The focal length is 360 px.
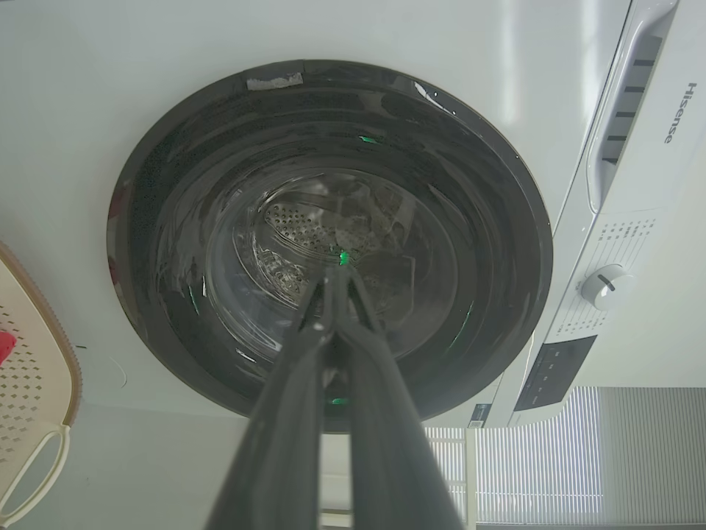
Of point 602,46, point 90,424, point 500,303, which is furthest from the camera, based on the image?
point 90,424

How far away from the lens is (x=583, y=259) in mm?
447

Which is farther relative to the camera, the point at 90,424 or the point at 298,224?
the point at 90,424

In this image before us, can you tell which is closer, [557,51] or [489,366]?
[557,51]

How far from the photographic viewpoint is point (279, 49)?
31.3 centimetres

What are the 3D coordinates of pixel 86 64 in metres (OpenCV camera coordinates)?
(-0.261, -0.196, 0.329)

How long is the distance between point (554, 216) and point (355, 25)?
0.290m

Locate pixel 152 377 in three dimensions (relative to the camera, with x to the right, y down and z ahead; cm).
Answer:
(-33.8, 19.0, 59.8)

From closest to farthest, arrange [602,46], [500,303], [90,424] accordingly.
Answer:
[602,46] → [500,303] → [90,424]

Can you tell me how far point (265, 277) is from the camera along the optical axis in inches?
20.58

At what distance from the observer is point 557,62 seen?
314mm

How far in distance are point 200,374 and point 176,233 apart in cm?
22.2

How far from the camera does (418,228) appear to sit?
1.434ft

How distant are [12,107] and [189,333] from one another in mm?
324

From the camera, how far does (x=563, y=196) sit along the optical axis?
0.392 m

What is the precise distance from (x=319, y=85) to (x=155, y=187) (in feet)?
0.664

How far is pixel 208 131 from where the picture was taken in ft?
1.096

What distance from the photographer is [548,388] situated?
2.057 ft

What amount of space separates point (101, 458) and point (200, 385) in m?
0.429

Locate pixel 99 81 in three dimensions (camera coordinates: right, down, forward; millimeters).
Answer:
(-252, -183, 337)

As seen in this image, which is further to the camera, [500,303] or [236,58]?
[500,303]

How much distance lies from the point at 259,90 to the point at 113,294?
14.63 inches

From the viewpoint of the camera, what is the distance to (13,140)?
0.374 m
